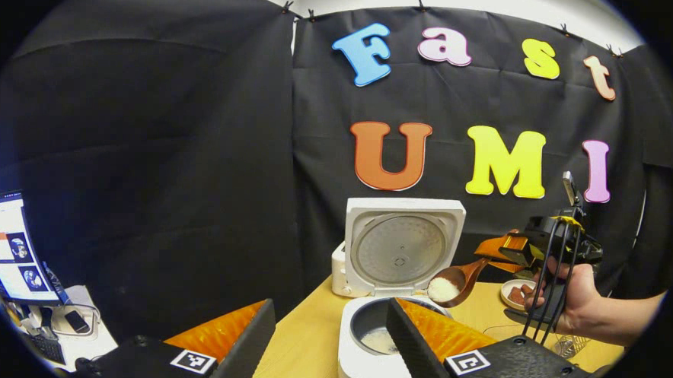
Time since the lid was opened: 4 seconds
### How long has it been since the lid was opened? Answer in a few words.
4 seconds

### Depth order question: does the white rice cooker at pixel (380, 376) come after the inner pot at pixel (378, 338) going away from the camera?
no

### Give the depth of the point at (144, 162) relative to the camera.
53.0cm.

### Is the gap between the camera and the point at (369, 58) smaller than 40cm?
no

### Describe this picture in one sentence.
A hand-held gripper holds a wooden spoon of white grains near an open white cooker on a wooden table, with colourful letters on a black curtain behind.

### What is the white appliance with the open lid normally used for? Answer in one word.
Cooking

